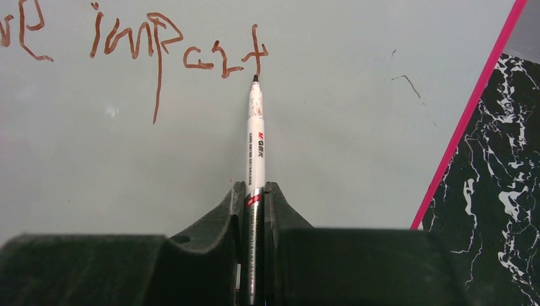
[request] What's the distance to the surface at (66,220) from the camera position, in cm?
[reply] 22.9
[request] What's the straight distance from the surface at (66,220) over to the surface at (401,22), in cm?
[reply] 28.8
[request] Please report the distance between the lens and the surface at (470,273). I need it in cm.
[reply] 31.0
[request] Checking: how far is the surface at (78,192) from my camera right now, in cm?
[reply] 21.6
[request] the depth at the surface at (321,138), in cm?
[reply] 19.1
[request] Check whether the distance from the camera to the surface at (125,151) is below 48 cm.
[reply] Yes
